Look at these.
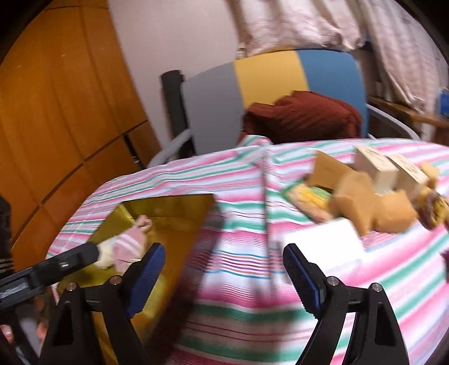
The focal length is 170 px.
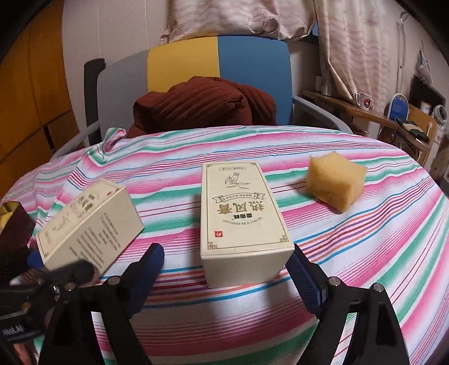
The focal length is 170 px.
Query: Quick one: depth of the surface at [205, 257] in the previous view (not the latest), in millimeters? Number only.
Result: 207
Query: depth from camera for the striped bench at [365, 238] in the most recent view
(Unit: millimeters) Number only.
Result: 134
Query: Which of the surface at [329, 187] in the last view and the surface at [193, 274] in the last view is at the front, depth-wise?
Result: surface at [193, 274] in the last view
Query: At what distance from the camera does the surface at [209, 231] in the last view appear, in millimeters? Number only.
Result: 95
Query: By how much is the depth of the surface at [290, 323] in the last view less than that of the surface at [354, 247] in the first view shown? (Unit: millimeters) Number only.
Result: 57
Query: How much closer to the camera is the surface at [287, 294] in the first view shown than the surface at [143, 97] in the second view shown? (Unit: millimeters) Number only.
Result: 383
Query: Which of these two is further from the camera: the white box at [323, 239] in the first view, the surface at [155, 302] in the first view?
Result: surface at [155, 302] in the first view
